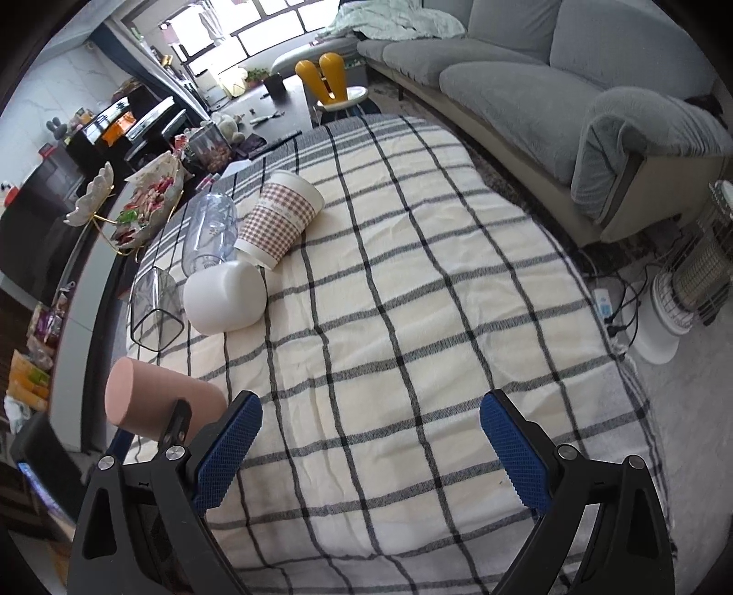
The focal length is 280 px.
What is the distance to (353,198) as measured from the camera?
30.8 centimetres

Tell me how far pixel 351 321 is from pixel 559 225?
0.671 metres

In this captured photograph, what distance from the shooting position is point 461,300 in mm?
222

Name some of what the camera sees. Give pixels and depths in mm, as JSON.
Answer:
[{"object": "pink cup", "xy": [156, 398], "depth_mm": 160}]

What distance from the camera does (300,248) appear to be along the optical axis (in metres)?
0.292

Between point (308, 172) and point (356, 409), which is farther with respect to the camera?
point (308, 172)

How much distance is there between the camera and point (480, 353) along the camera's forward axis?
0.201 m

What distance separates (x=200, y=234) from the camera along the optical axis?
26.9cm

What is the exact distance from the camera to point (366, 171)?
32.5 centimetres

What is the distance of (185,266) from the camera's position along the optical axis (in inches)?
10.26

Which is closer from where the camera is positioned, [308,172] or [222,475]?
[222,475]

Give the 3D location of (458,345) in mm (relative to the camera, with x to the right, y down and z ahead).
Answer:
(68, 23, 208)

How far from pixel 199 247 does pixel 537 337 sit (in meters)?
0.338

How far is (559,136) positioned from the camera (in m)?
0.416

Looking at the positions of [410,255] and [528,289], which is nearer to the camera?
[528,289]

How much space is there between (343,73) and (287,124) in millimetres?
529

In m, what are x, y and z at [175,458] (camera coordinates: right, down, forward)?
(-0.059, 0.043, 0.061)

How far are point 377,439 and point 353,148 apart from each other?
0.372 m
